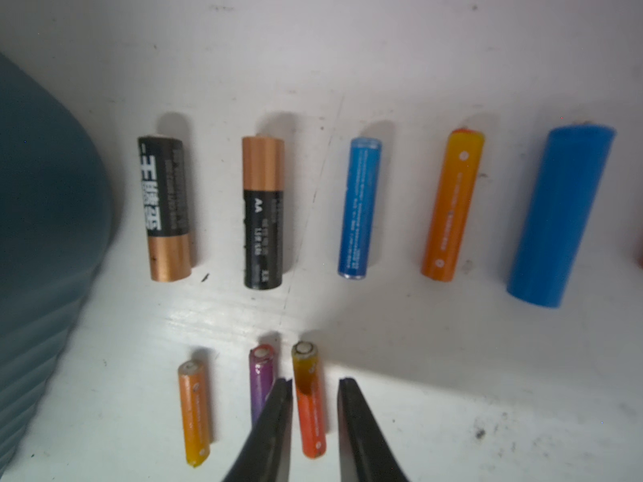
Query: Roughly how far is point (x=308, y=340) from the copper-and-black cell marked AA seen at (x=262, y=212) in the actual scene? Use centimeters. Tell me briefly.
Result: About 5.3 cm, straight-line.
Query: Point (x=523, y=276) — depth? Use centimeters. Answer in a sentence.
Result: The camera is 8.8 cm from point (x=523, y=276).
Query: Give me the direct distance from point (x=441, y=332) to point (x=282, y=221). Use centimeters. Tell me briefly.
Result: About 7.0 cm.
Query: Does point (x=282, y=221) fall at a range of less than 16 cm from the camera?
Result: Yes
